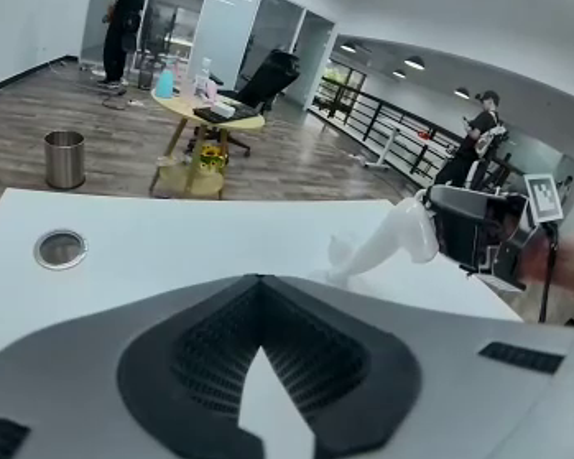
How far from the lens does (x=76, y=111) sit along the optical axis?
1816mm

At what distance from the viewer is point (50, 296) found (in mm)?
211

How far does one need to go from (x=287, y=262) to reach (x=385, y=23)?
5.35 m

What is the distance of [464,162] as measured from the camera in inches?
95.38

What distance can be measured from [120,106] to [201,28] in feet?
9.33

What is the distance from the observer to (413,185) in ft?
12.45

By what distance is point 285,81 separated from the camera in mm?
1748

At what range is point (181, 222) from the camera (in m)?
0.39

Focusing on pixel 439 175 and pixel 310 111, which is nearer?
pixel 439 175

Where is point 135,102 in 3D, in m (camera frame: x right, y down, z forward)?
(-1.917, -1.502, 2.496)

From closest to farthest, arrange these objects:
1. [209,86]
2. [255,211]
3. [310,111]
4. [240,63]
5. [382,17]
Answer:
1. [255,211]
2. [209,86]
3. [382,17]
4. [240,63]
5. [310,111]

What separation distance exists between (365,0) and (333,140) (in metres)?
3.18

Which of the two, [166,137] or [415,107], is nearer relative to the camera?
[166,137]

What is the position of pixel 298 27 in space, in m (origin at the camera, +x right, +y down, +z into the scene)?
(0.355, -4.231, 4.144)

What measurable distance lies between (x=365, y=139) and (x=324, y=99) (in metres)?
1.31

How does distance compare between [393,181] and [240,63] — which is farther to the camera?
[240,63]

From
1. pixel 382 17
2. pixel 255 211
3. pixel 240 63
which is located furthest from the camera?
pixel 240 63

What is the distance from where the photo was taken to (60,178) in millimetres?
1143

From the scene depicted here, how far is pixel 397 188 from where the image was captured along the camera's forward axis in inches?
134.94

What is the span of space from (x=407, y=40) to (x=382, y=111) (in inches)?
56.11

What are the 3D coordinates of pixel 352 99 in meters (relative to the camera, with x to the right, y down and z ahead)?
(1.434, -2.604, 4.614)

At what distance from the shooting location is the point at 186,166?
1374mm

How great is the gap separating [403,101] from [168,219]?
5494mm
